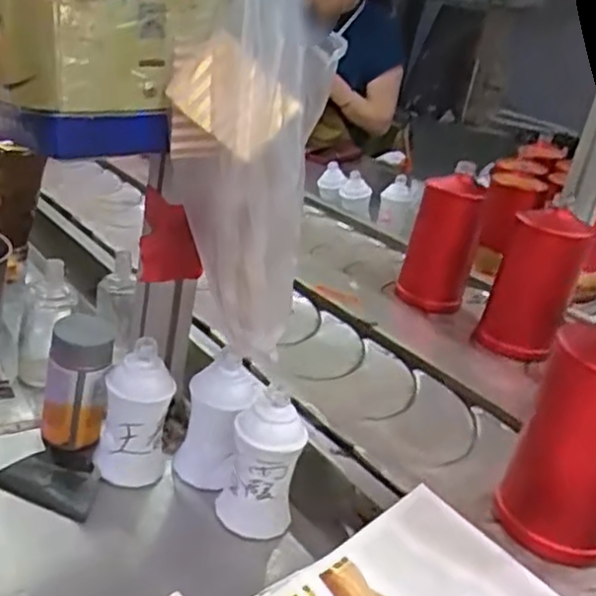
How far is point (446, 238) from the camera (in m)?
0.90
